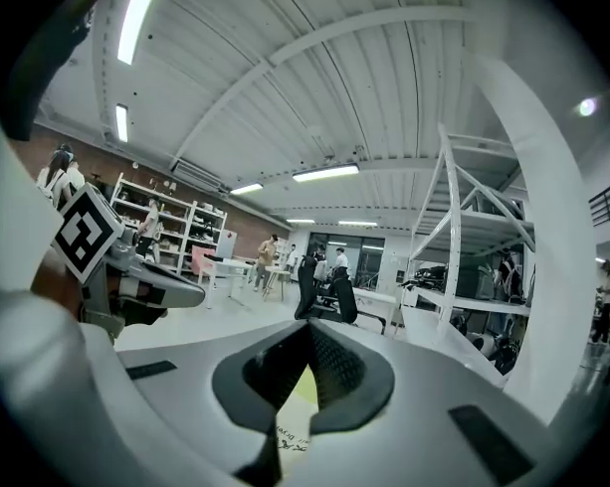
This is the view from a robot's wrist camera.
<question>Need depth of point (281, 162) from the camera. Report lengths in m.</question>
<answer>About 2.818 m.</answer>
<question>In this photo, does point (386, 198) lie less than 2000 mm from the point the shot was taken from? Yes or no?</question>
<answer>No.</answer>
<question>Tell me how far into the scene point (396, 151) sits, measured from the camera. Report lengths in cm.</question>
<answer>The camera is 181.6 cm from point (396, 151).</answer>
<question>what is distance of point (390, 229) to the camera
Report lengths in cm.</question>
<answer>It's about 433.6 cm away.</answer>
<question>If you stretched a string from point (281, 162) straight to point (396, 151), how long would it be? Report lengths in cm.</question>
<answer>~210.0 cm</answer>
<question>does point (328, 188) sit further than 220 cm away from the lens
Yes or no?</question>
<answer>Yes.</answer>
